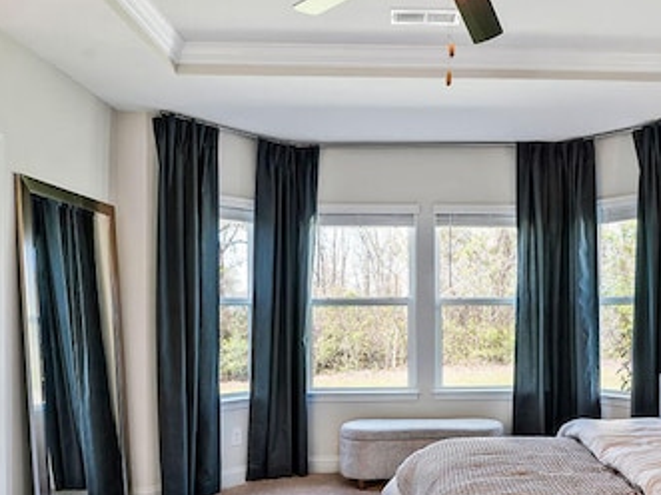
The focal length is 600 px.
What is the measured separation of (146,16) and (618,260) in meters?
3.33

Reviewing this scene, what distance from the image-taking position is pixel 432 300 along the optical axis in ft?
14.9

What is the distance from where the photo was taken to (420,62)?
11.0 feet

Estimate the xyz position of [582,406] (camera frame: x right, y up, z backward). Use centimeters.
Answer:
(183, -115, -405)

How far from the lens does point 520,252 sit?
169 inches

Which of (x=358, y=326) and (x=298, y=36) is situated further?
(x=358, y=326)

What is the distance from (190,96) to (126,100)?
0.41 metres

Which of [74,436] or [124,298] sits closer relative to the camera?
[74,436]

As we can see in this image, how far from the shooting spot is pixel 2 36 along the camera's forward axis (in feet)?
10.2

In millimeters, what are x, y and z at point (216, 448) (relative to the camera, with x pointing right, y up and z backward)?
(-754, -1366, -4088)

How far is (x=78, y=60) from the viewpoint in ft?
11.1

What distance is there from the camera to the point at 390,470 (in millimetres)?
3992

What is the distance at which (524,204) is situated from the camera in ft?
14.2

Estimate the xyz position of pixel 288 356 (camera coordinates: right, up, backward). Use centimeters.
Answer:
(-29, -81, -442)

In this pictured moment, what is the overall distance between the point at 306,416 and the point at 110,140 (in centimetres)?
225

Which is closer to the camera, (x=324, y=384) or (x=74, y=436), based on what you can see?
(x=74, y=436)

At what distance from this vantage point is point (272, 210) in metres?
4.53

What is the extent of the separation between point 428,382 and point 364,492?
0.98 m

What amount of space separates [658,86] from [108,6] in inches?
111

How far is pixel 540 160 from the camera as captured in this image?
435 centimetres

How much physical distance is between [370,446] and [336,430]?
49cm
